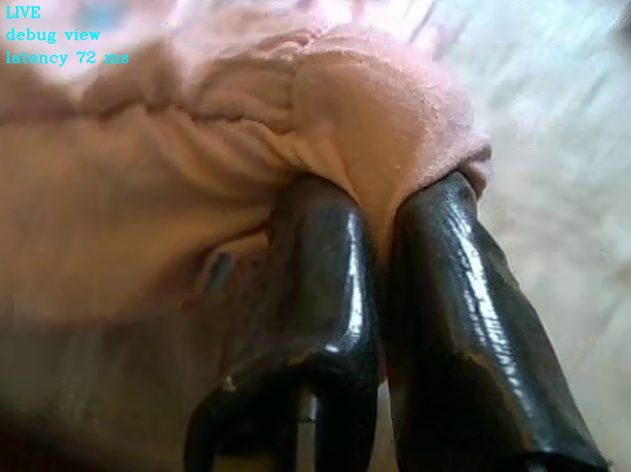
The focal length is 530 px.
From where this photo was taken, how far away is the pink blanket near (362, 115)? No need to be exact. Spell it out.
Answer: eight centimetres
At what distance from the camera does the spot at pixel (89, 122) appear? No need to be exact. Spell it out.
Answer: eleven centimetres
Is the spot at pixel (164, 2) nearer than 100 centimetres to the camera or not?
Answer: yes
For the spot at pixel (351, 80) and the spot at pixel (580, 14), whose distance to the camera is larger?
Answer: the spot at pixel (580, 14)
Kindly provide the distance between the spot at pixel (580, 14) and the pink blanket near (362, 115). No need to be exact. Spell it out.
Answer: ninety-three centimetres
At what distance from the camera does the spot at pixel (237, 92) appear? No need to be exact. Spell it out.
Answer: ten centimetres
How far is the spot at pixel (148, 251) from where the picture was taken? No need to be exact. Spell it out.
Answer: eleven centimetres
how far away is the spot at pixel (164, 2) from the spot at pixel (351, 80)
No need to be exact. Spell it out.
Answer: fifty-nine centimetres
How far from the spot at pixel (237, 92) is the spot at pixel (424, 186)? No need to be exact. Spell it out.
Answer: four centimetres
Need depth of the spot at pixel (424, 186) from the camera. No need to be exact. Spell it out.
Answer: seven centimetres
